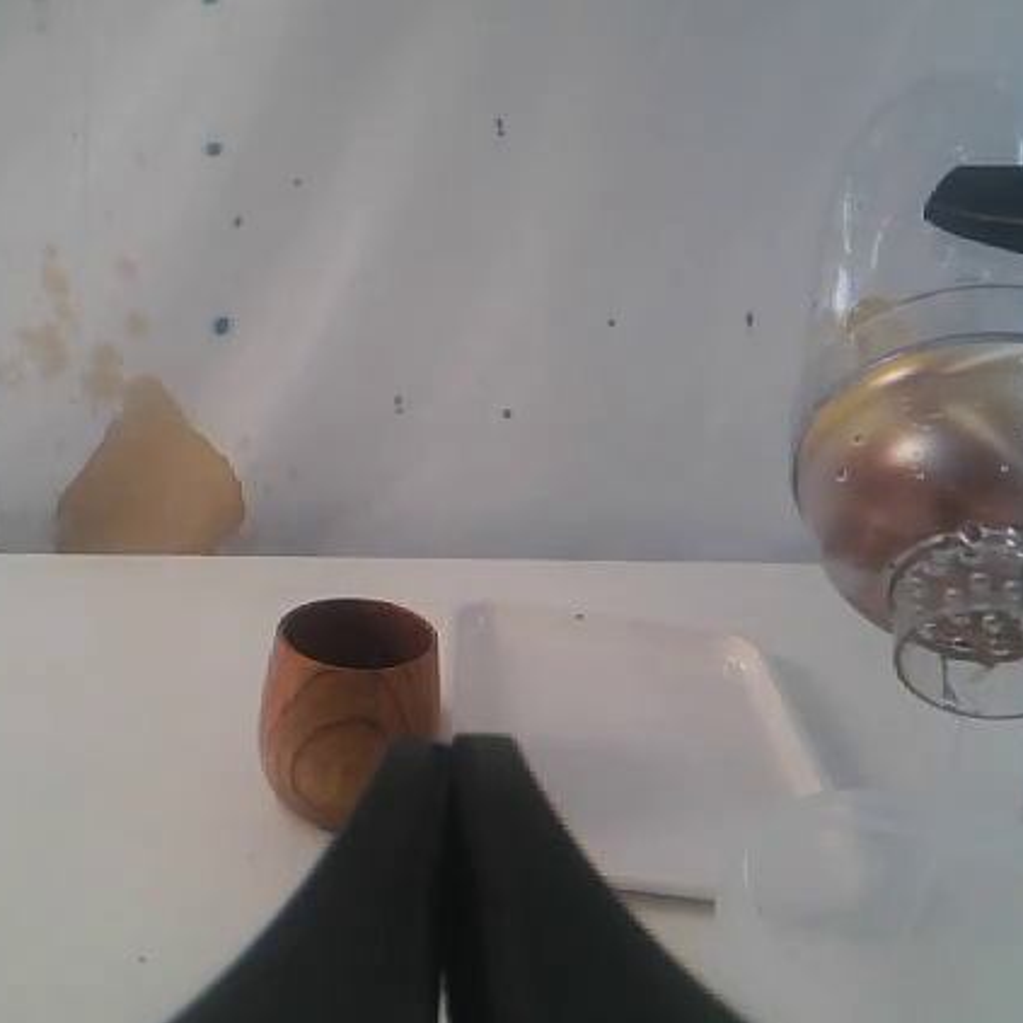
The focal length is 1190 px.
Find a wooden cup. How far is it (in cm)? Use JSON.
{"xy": [313, 755], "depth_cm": 40.0}
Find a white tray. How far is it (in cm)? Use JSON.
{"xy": [656, 731], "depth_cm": 49.7}
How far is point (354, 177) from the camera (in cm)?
58.7
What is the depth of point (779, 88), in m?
0.604
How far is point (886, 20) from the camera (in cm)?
59.9
